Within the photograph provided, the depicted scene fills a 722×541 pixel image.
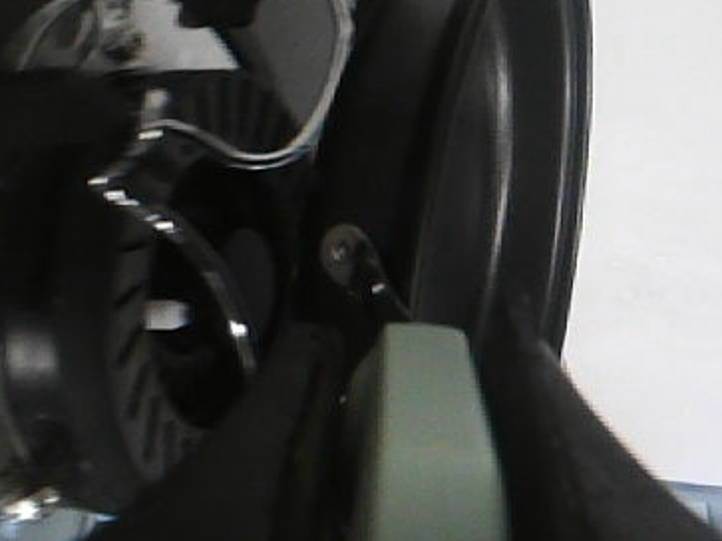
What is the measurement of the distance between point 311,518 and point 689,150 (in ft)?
1.761

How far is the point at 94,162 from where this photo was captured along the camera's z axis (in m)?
0.178

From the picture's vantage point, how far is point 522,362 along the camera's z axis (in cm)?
11.2

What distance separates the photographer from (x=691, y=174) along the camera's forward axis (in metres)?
0.603

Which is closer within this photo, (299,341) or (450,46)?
(299,341)

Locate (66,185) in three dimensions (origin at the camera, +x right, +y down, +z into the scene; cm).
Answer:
(-6.0, -1.8, 20.4)

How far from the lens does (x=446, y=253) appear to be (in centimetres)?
29.2

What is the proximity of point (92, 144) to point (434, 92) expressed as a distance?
0.199 ft

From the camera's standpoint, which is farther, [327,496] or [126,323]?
[126,323]

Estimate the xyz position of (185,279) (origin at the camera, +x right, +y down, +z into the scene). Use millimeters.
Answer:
(-40, 2, 230)

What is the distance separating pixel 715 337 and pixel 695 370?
0.077m

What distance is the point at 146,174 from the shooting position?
0.584 ft

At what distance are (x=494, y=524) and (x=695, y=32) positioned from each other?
45.8cm

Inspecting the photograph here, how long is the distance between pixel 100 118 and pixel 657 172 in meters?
0.509

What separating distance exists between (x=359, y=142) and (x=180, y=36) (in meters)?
0.105

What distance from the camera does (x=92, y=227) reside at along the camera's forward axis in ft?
0.664

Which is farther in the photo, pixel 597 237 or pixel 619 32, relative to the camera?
pixel 597 237

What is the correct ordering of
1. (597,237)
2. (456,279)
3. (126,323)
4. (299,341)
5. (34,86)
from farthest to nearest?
1. (597,237)
2. (456,279)
3. (126,323)
4. (34,86)
5. (299,341)

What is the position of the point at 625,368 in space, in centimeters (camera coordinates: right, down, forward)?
(24.4, 9.1, 89.9)

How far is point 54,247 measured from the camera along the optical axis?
0.667ft

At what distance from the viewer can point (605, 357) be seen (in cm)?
88.8

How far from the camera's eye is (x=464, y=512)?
0.290 feet

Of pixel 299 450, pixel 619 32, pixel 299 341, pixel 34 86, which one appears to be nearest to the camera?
pixel 299 450
